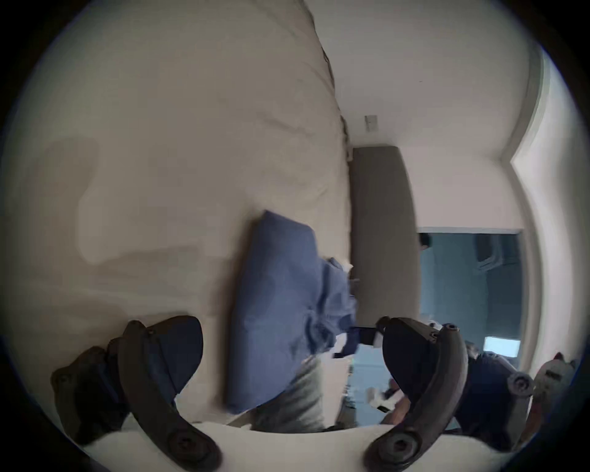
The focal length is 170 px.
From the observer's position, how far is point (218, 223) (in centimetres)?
11.1

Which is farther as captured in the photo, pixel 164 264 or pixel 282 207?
pixel 282 207

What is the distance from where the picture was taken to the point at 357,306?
0.947 metres

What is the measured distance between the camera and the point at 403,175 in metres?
1.165

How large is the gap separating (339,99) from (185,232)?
1489 mm

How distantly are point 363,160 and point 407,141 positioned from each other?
1.636ft

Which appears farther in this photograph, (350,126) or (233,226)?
(350,126)

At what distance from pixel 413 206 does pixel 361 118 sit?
83.5 centimetres

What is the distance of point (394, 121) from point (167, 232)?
5.475 feet

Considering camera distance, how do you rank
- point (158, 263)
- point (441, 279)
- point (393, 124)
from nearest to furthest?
1. point (158, 263)
2. point (393, 124)
3. point (441, 279)

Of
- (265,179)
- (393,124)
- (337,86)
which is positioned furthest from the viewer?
(393,124)

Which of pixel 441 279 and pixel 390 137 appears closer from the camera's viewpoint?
pixel 390 137

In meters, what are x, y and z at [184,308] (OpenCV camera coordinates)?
(-0.064, 0.042, 0.083)

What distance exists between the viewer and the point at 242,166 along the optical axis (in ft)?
0.432

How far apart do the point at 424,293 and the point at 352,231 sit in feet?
10.673

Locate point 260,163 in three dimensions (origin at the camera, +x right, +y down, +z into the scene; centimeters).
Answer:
(-3.3, -7.1, 15.8)

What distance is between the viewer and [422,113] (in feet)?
3.034

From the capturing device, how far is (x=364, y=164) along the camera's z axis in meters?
1.343

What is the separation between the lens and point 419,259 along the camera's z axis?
35.98 inches

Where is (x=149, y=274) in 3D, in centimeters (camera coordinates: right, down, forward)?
(-7.1, 1.9, 6.5)

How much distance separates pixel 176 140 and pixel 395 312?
3.687 feet

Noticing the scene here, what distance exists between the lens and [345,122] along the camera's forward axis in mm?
1241

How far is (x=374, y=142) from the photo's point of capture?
1.366 meters
